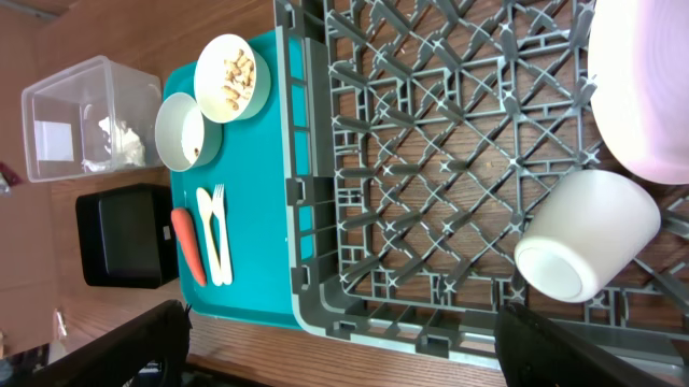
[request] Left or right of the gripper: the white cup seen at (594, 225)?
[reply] right
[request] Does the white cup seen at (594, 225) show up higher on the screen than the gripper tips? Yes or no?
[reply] yes
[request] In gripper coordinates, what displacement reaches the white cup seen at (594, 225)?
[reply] right 17.1 centimeters, down 4.7 centimeters and forward 13.4 centimeters
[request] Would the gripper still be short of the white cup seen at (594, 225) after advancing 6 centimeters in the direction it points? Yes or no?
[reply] yes
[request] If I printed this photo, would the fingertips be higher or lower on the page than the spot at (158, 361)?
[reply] higher
